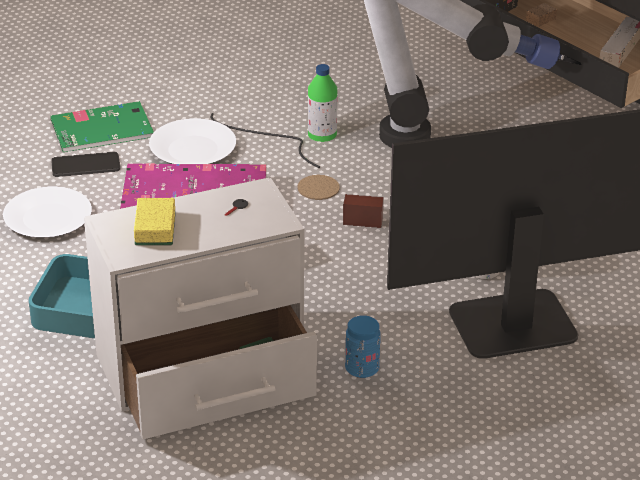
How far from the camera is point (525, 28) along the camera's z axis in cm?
385.6

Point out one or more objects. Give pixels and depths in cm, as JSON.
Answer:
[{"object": "phone", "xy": [85, 164], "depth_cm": 372.5}, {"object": "sponge", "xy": [154, 221], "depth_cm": 296.3}]

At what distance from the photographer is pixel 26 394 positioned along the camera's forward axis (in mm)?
3122

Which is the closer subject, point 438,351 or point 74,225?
point 438,351

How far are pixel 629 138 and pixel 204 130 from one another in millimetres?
1112

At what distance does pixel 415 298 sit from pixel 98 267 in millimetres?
691

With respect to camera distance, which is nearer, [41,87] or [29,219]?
[29,219]

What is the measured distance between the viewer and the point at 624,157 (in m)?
3.119

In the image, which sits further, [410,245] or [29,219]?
[29,219]

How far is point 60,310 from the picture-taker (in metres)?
3.235

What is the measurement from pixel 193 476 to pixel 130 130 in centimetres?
111.9

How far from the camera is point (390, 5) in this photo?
360.3 centimetres

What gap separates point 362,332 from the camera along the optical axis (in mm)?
3106

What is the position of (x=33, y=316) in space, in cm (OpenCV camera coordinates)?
(-55.1, 14.7, 326.0)

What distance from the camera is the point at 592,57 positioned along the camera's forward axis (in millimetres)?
3730

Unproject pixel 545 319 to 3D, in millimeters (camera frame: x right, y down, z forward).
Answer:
(439, 155, 3294)

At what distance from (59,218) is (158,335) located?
2.164 feet

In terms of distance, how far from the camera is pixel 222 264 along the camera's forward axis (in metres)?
2.964
